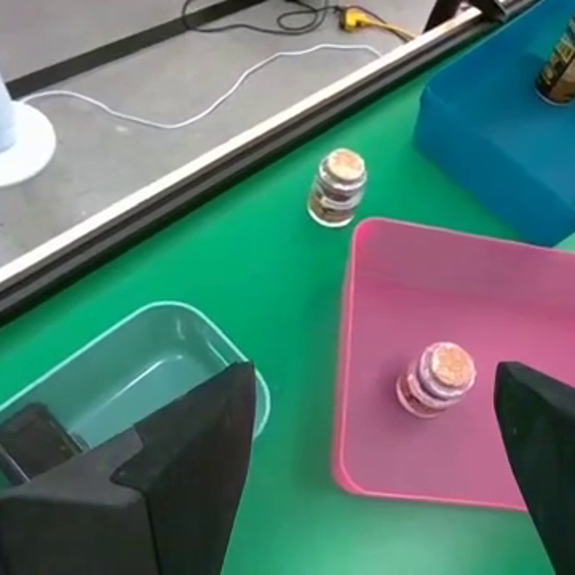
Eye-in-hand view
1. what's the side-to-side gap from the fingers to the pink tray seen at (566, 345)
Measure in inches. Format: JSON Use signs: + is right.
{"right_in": 7.3}
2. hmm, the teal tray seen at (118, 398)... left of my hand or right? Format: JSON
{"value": "left"}
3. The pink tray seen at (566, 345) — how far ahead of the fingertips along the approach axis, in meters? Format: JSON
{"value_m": 0.293}
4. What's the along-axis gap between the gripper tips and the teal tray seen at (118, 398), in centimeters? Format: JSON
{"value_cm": 19.9}
